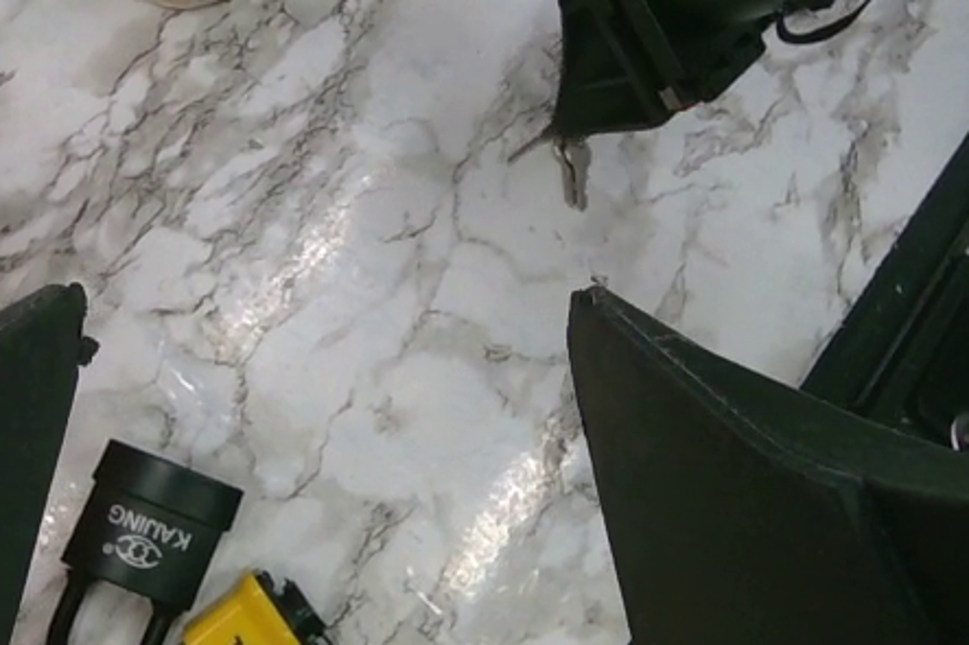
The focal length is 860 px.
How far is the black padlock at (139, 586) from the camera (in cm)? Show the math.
Physical size ≈ 5.0 cm
Edge pixels: (64, 556), (190, 606)
Size in pixels = sqrt((190 - 64)^2 + (606 - 556)^2) = 136 px
Depth = focal length * physical size / size in pixels = 860 * 5.0 / 136 = 31.6 cm
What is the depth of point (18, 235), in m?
0.374
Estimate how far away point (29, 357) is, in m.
0.127
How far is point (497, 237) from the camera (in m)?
0.421
